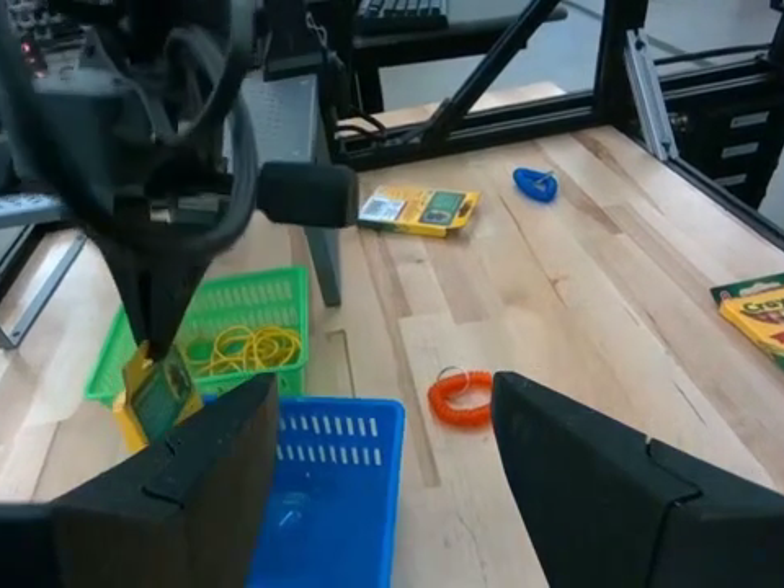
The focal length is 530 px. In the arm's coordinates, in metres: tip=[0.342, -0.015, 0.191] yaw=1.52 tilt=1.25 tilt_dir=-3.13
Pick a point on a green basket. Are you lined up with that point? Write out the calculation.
Green basket: pixel (260, 299)
Where the gripper would land, going straight down: below the image
Error right in the image ≈ -0.107 m
Error up in the image ≈ 0.267 m
Image right, in the arm's axes = (cos(yaw), sin(yaw)) = (cos(1.52), sin(1.52)) = (0.051, 0.999)
Image up, in the arm's axes = (-sin(yaw), cos(yaw)) = (-0.999, 0.051)
Move = error right × image right + error up × image up = -0.107 × (0.051, 0.999) + 0.267 × (-0.999, 0.051) = (-0.272, -0.093) m
Goal = tip + move = (0.342, -0.015) + (-0.272, -0.093) = (0.070, -0.108) m
Length of the move = √((-0.272)² + (-0.093)²) = 0.287 m
Lined up (within 0.02 m)? 0.287 ≥ 0.02, so no
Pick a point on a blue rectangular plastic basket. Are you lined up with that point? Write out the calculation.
Blue rectangular plastic basket: pixel (329, 523)
Where the gripper would land, going straight down: below the image
Error right in the image ≈ -0.051 m
Error up in the image ≈ 0.086 m
Image right, in the arm's axes = (cos(yaw), sin(yaw)) = (cos(1.52), sin(1.52)) = (0.051, 0.999)
Image up, in the arm's axes = (-sin(yaw), cos(yaw)) = (-0.999, 0.051)
Move = error right × image right + error up × image up = -0.051 × (0.051, 0.999) + 0.086 × (-0.999, 0.051) = (-0.089, -0.047) m
Goal = tip + move = (0.342, -0.015) + (-0.089, -0.047) = (0.253, -0.062) m
Length of the move = √((-0.089)² + (-0.047)²) = 0.101 m
Lined up (within 0.02 m)? 0.101 ≥ 0.02, so no
